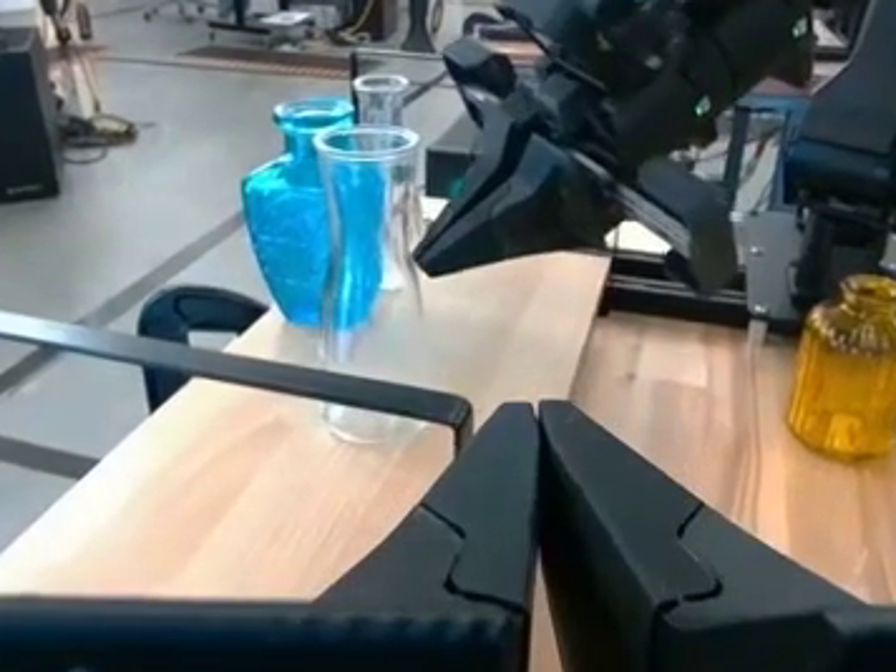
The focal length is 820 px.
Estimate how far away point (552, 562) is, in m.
0.088
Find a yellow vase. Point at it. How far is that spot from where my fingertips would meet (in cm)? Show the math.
Where the fingertips would meet: pixel (544, 442), depth ≈ 11.0 cm
Yellow vase: pixel (862, 338), depth ≈ 44.1 cm
Forward = object depth − fingertip depth = 44.1 − 11.0 = 33.1 cm
Right of the fingertips ≈ 20.3 cm
Down from the fingertips ≈ 0.2 cm
Distance = √(forward² + right² + down²) = √(33.1² + 20.3² + 0.2²) = 38.8 cm
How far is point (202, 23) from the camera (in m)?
5.936
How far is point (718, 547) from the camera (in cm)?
6.6
